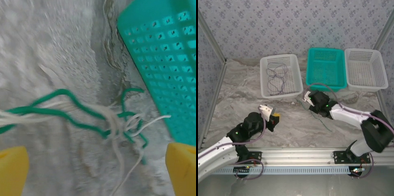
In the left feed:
How much higher or lower than the tool line is the teal basket seen at [187, 55], as seen by the wrist camera, in cm?
3.4 up
Is the teal basket seen at [187, 55] on the gripper's right or left side?
right
How far is the teal basket seen at [187, 55] beyond where the jaws currently end, along the gripper axis, in cm?
6.1
